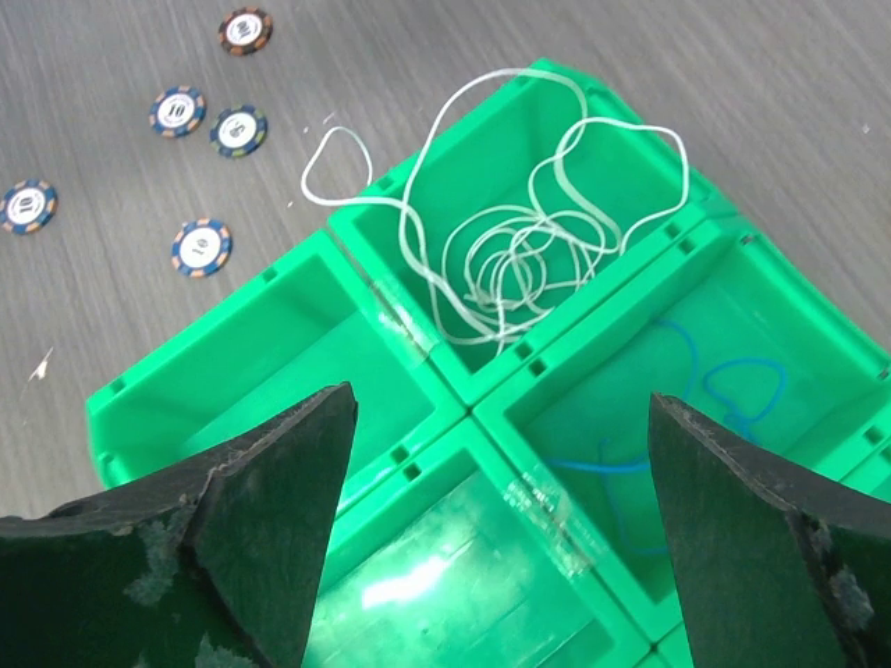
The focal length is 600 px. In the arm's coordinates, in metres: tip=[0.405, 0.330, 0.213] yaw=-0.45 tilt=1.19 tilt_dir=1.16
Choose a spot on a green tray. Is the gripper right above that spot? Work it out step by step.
Green tray: pixel (295, 337)
Going straight down, the gripper lands at: (522, 456)
Offset right in the picture ≈ -0.133 m
Offset up in the picture ≈ 0.073 m
Picture right, in the arm's axes = (cos(yaw), sin(yaw)) = (cos(-0.45), sin(-0.45)) = (0.900, -0.435)
Picture up, in the arm's axes = (-sin(yaw), cos(yaw)) = (0.435, 0.900)
Move = offset right × picture right + offset up × picture up = -0.133 × (0.900, -0.435) + 0.073 × (0.435, 0.900) = (-0.088, 0.124) m
Goal = tip + move = (0.405, 0.330) + (-0.088, 0.124) = (0.317, 0.454) m
Distance to move = √((-0.088)² + 0.124²) = 0.152 m
Lined up (within 0.02 m)? 0.152 ≥ 0.02, so no
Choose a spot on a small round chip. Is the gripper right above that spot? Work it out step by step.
Small round chip: pixel (28, 201)
Going straight down, the gripper lands at: (522, 456)
Offset right in the picture ≈ -0.348 m
Offset up in the picture ≈ 0.182 m
Picture right, in the arm's axes = (cos(yaw), sin(yaw)) = (cos(-0.45), sin(-0.45)) = (0.900, -0.435)
Picture up, in the arm's axes = (-sin(yaw), cos(yaw)) = (0.435, 0.900)
Move = offset right × picture right + offset up × picture up = -0.348 × (0.900, -0.435) + 0.182 × (0.435, 0.900) = (-0.234, 0.315) m
Goal = tip + move = (0.405, 0.330) + (-0.234, 0.315) = (0.171, 0.645) m
Distance to move = √((-0.234)² + 0.315²) = 0.392 m
Lined up (within 0.02 m)? 0.392 ≥ 0.02, so no
